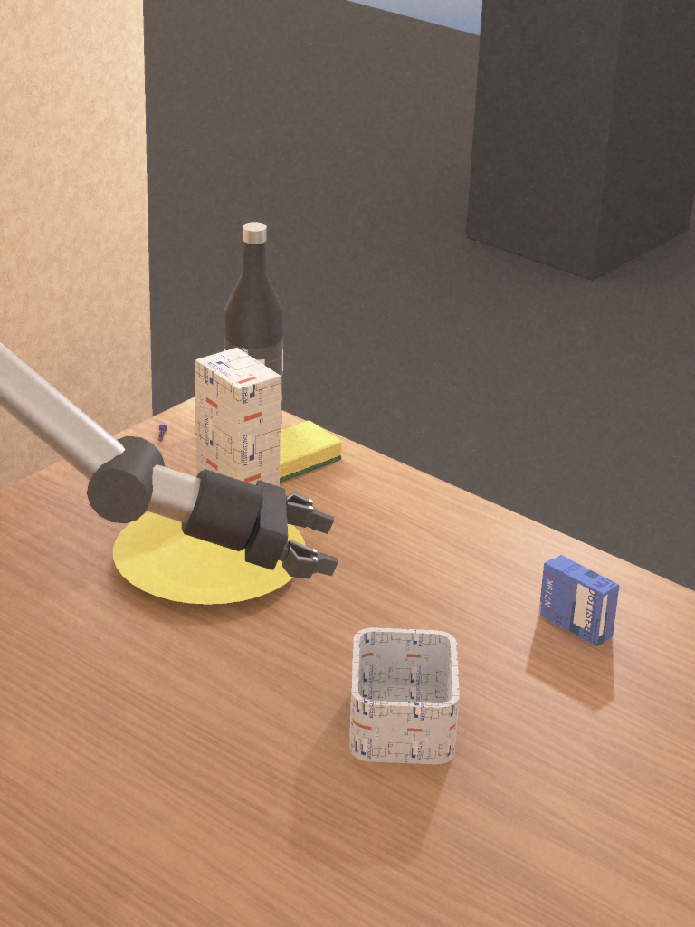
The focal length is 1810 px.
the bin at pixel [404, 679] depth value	1.94 m.
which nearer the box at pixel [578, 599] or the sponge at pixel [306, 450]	The box.
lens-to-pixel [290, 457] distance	2.31 m.
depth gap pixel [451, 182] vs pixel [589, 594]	3.84 m.
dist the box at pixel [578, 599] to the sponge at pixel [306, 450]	0.47 m.
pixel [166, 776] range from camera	1.80 m.
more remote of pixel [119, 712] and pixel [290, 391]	Pixel [290, 391].
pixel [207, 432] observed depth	2.27 m.
